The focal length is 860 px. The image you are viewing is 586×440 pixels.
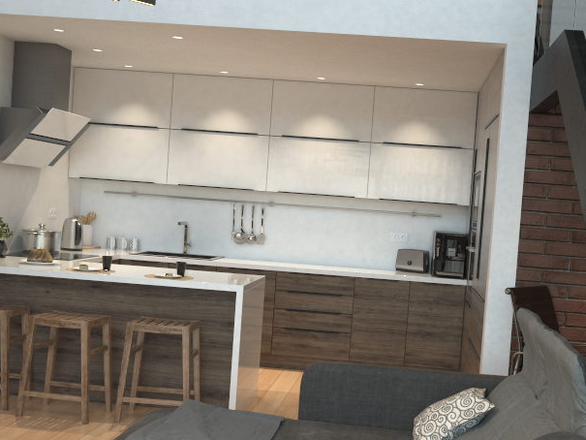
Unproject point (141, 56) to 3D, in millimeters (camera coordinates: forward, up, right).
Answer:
(6673, 1241, -1145)

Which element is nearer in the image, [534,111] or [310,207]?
[534,111]

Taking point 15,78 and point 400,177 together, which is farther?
point 400,177

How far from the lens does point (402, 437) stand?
3629mm

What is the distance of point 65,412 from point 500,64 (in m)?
3.45

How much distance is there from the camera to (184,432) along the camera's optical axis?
11.0 ft

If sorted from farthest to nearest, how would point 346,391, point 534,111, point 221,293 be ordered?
1. point 221,293
2. point 534,111
3. point 346,391

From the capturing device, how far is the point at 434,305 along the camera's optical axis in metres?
6.88

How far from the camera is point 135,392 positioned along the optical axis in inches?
215

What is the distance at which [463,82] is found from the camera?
6.65 meters

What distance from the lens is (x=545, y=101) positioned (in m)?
4.49

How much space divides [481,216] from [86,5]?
2864 mm

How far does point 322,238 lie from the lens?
299 inches

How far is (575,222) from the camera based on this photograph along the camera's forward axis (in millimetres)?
4977

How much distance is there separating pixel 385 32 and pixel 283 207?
2786 mm

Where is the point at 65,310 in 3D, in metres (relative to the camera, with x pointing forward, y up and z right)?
(5.63, -0.58, -1.46)

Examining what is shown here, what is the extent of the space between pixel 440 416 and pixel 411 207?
4.13m

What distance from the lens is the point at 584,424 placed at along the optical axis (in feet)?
8.14

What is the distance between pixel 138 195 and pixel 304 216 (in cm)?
149

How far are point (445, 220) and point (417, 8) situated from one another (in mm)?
2733

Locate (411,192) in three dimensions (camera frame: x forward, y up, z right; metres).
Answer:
(7.16, 0.23, 0.99)

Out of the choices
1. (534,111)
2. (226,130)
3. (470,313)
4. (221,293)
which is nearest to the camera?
(534,111)

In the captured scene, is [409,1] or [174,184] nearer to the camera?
[409,1]
